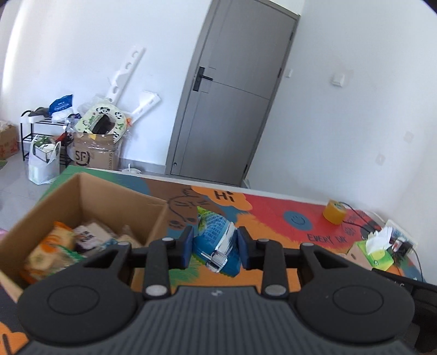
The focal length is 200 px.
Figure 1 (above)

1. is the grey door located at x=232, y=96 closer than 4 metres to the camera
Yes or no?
Yes.
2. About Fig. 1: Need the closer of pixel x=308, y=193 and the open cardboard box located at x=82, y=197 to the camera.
The open cardboard box located at x=82, y=197.
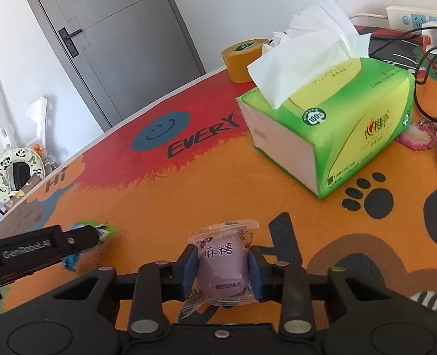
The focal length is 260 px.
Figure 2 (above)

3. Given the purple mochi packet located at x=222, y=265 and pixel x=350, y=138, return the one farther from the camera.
Pixel x=350, y=138.
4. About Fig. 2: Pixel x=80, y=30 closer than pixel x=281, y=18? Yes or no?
No.
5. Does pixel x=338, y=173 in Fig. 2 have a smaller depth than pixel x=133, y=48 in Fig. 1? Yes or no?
Yes.
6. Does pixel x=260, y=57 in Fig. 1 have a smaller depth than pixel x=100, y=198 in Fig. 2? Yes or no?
No.
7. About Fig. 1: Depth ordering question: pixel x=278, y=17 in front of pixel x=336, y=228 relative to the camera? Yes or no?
No.
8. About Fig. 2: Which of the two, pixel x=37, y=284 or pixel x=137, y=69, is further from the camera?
Pixel x=137, y=69.
